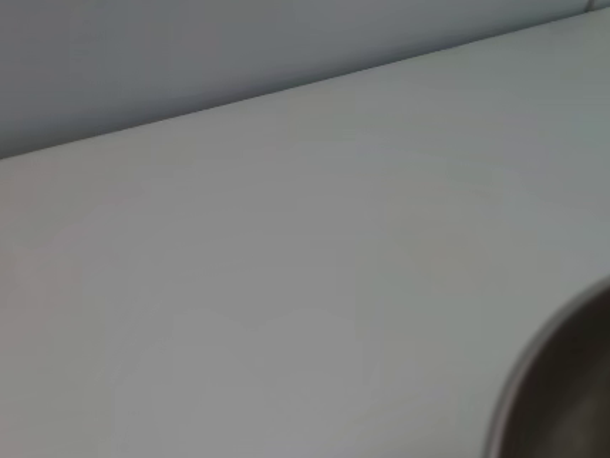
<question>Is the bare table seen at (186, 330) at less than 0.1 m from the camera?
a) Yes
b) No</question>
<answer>b)</answer>
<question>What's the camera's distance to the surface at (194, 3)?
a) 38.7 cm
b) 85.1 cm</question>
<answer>a)</answer>
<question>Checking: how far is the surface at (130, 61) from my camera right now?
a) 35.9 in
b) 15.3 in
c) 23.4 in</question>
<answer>b)</answer>
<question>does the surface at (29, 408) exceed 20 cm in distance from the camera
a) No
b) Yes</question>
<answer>b)</answer>
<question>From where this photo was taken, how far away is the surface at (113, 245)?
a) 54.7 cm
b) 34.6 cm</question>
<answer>b)</answer>
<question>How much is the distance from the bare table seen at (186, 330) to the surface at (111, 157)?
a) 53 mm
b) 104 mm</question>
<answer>b)</answer>
